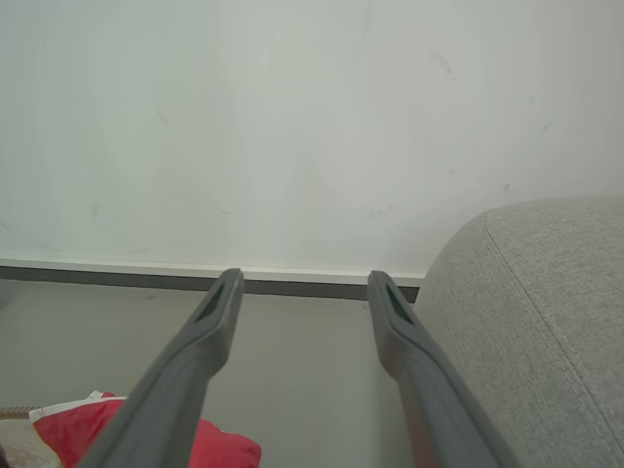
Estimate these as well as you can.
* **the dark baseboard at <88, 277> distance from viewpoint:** 0.730 m.
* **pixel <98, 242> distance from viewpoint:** 0.676 m.
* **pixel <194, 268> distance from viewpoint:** 0.671 m.
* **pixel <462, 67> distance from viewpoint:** 0.442 m.
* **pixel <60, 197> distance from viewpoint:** 0.630 m.
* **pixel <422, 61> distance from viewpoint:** 0.445 m.
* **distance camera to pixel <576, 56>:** 0.415 m.
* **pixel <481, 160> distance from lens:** 0.498 m.
